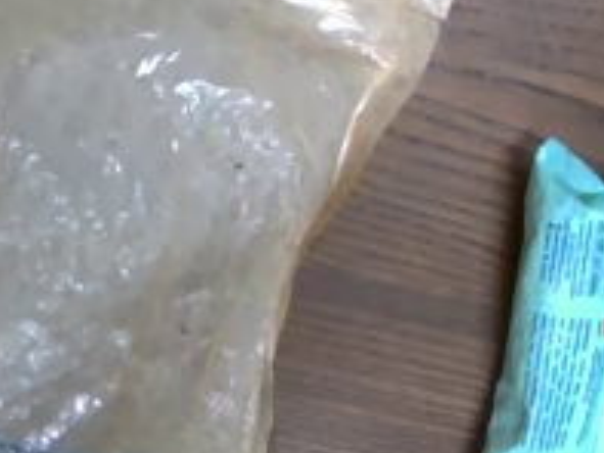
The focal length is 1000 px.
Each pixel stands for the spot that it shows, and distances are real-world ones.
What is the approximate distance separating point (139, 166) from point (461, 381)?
121mm

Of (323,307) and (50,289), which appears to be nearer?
(50,289)

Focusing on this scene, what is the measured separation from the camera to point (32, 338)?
0.826ft

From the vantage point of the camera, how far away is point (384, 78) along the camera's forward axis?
0.265 meters

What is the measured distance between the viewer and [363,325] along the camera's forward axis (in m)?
0.298

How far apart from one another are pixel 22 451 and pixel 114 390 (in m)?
0.027

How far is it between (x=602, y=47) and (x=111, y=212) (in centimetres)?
15.1

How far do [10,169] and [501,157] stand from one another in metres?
0.139

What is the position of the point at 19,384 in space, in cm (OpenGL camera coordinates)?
(-7.0, -3.9, -25.4)

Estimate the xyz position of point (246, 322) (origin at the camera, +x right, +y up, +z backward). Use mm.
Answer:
(-14, -24, -259)

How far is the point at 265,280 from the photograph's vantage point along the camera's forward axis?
0.258m

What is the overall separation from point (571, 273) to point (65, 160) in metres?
0.138

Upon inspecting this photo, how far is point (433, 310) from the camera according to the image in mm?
299

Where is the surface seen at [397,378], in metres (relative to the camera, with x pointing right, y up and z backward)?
(0.028, -0.045, -0.301)

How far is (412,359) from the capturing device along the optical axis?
30.1 centimetres

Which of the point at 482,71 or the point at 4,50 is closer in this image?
the point at 4,50

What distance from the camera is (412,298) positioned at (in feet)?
0.977

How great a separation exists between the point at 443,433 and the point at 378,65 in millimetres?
115

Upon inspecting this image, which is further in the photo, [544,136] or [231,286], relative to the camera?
[544,136]

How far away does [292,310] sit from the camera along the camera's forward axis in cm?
29.5

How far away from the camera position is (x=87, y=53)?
24.3 centimetres
